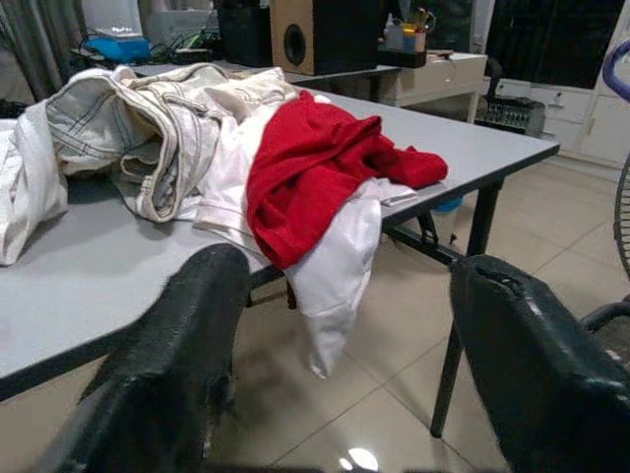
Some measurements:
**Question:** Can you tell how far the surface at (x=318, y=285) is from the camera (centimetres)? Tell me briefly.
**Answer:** In this image, the depth of the surface at (x=318, y=285) is roughly 34.5 cm.

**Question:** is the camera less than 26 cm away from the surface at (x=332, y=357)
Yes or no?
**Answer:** No

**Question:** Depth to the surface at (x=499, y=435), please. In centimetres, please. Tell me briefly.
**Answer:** In camera coordinates, the surface at (x=499, y=435) has a depth of 7.7 cm.

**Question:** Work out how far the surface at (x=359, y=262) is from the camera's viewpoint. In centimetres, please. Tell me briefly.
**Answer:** Seen from the camera, the surface at (x=359, y=262) lies at a depth of 35.8 cm.

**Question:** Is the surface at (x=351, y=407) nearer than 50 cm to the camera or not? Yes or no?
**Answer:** No

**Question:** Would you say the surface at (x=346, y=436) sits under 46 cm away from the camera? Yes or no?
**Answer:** No

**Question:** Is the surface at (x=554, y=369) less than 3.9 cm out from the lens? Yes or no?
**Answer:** No

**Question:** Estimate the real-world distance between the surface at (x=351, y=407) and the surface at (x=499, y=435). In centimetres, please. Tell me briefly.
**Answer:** The real-world distance between the surface at (x=351, y=407) and the surface at (x=499, y=435) is approximately 107.9 cm.

